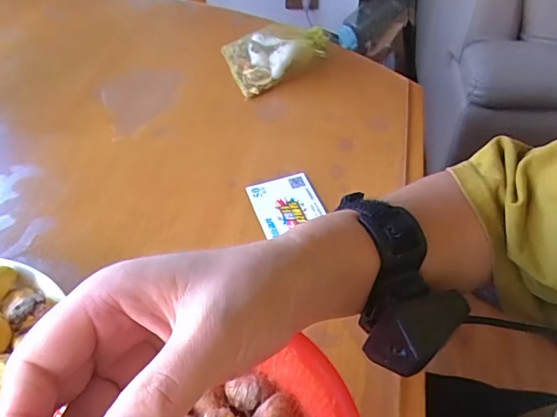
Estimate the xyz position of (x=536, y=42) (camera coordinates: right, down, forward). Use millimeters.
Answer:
(497, -320, 881)

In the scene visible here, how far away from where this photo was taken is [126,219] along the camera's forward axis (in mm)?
382

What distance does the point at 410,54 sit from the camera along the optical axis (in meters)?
1.12

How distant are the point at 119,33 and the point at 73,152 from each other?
0.25 metres

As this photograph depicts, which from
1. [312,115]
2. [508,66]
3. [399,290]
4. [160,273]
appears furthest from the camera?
[508,66]

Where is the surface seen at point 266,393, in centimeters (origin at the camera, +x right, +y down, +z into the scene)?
(-0.7, 10.7, 26.4)

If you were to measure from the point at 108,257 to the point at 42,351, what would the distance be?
0.21 metres

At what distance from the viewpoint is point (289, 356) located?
0.26 m

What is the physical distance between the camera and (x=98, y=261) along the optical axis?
36.5 centimetres

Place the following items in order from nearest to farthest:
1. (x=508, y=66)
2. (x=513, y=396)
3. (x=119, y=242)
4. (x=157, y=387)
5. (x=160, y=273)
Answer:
1. (x=157, y=387)
2. (x=160, y=273)
3. (x=119, y=242)
4. (x=513, y=396)
5. (x=508, y=66)

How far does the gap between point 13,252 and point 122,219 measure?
8.5 centimetres

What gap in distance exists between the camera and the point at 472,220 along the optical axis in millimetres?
296

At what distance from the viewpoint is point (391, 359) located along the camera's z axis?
0.776 ft

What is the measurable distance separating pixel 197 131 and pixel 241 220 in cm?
11.6

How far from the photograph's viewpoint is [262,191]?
396mm

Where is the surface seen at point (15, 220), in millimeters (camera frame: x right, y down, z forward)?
(-218, 10, 380)

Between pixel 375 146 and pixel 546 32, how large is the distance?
0.85 meters

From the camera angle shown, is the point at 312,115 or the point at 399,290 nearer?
the point at 399,290

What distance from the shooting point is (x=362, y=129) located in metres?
0.45

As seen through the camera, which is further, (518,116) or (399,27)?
(399,27)

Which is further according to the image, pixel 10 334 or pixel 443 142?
pixel 443 142

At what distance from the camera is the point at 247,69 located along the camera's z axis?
19.43 inches

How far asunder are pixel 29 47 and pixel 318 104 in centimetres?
34.6
